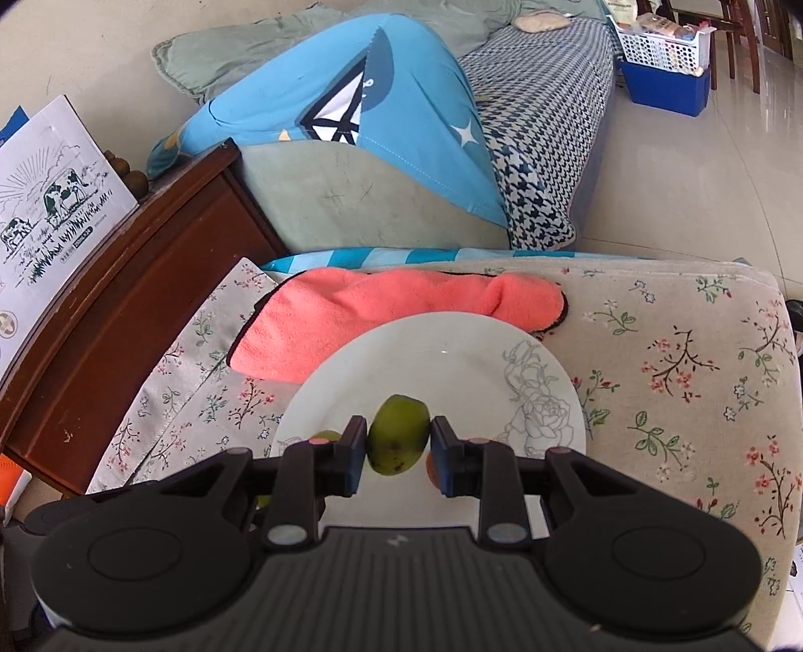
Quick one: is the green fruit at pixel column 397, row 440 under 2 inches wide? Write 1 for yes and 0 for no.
1
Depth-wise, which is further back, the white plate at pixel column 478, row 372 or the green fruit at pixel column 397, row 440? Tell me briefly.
The white plate is the more distant one.
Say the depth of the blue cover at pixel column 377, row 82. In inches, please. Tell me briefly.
It's about 9.7 inches away.
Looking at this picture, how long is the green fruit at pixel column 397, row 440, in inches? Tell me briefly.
close to 1.2 inches
